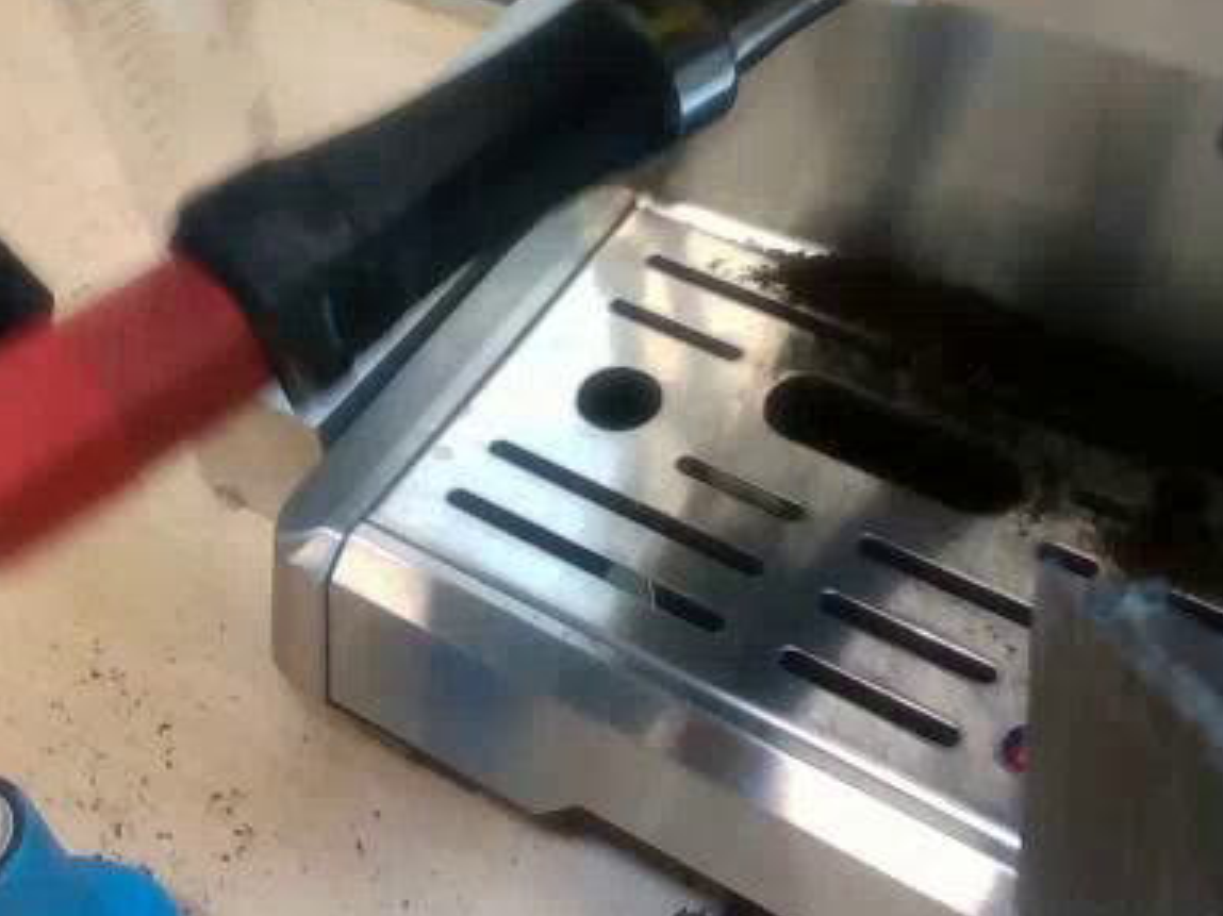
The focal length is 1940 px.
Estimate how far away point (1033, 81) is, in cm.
37.6
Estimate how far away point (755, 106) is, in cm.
42.6
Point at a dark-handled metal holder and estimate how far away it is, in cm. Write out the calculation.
Position in the image: (432, 196)
Endpoints: (305, 148), (417, 307)
Apparent size = √((417 - 305)² + (307 - 148)²) = 194 px
Real size ≈ 2.7 cm
Depth = focal length · real size / apparent size = 1940 · 2.7 / 194 = 27.0 cm
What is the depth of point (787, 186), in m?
0.44
